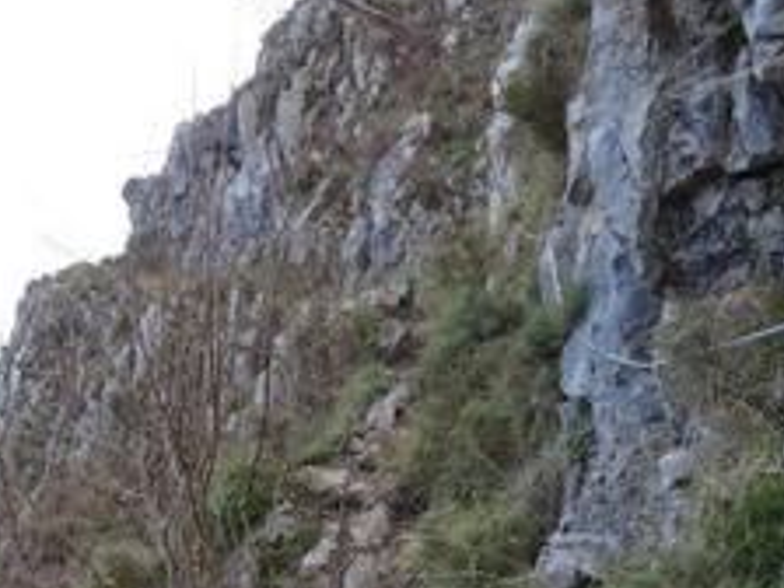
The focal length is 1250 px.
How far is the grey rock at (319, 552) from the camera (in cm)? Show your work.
Edge pixels: (339, 524), (299, 575)
Real size: about 30.0 cm
Size in pixels = sqrt((339 - 299)^2 + (575 - 524)^2) = 65 px
Depth = focal length * real size / size in pixels = 1250 * 30.0 / 65 = 576.9 cm
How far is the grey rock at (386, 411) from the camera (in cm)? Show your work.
Edge pixels: (402, 383), (372, 434)
Real size: about 37.8 cm
Size in pixels = sqrt((402 - 372)^2 + (434 - 383)^2) = 59 px
Depth = focal length * real size / size in pixels = 1250 * 37.8 / 59 = 800.8 cm
